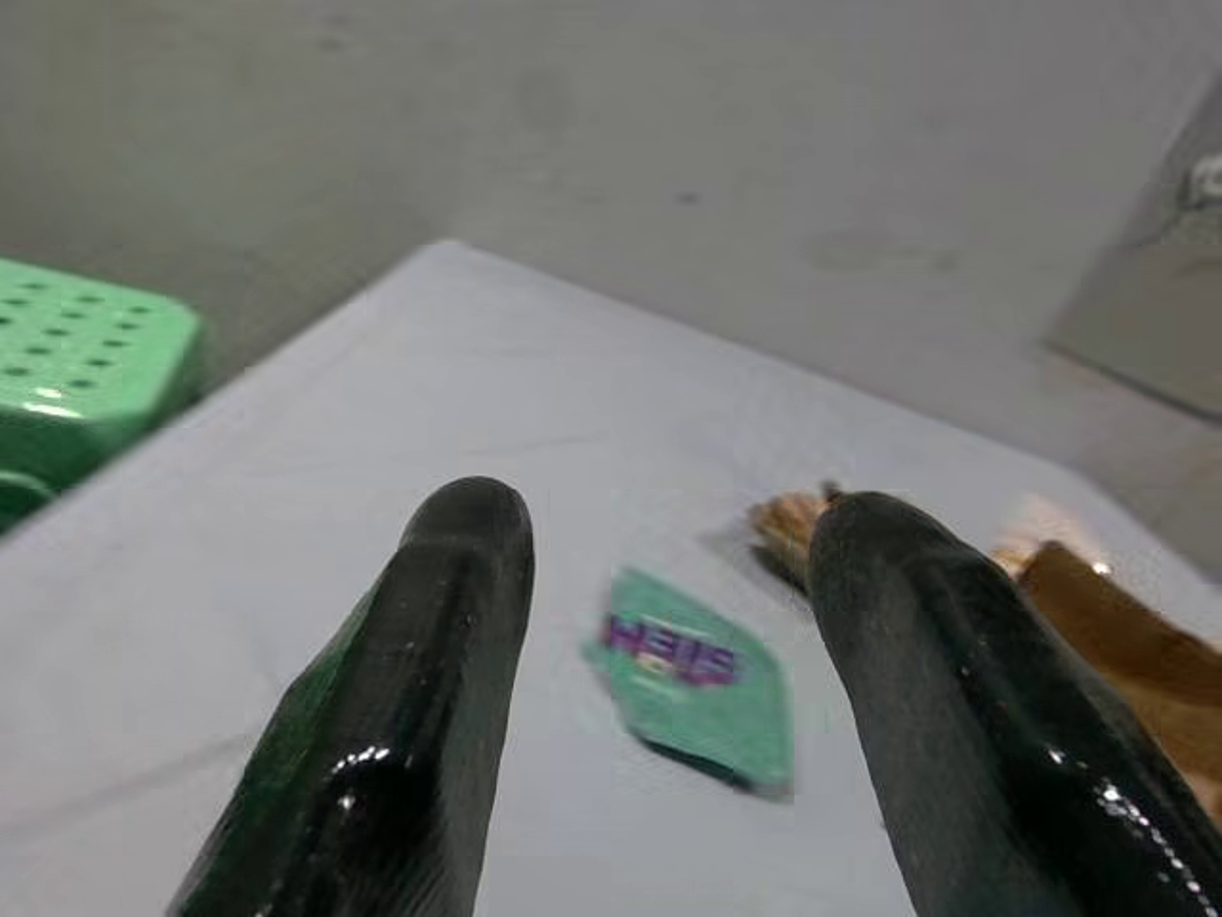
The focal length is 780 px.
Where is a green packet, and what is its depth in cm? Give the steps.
Location: (692, 675)
Edges: (597, 634), (792, 732)
Size in pixels = √((792 - 597)² + (732 - 634)²) = 218 px
True size ≈ 7.7 cm
Distance from the camera = focal length × true size / size in pixels = 780 × 7.7 / 218 = 27.6 cm
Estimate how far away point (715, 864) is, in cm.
21.3
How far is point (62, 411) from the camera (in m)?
0.53
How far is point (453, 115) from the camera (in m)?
0.83
